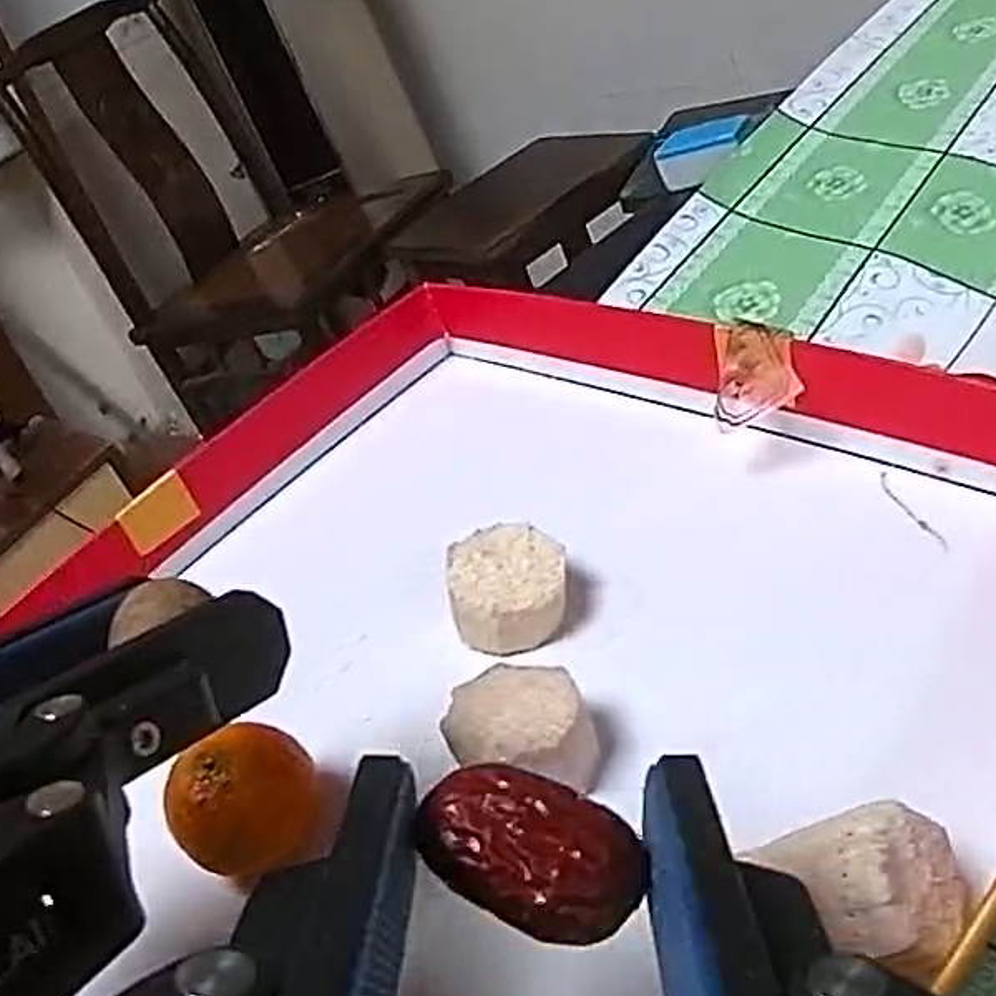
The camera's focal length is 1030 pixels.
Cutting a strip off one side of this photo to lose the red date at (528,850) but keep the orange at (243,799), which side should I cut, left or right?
Right.
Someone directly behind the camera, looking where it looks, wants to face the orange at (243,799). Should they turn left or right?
Left.
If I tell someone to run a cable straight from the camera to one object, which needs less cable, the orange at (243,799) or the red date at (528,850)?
The red date.
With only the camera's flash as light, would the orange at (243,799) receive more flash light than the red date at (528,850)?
No.
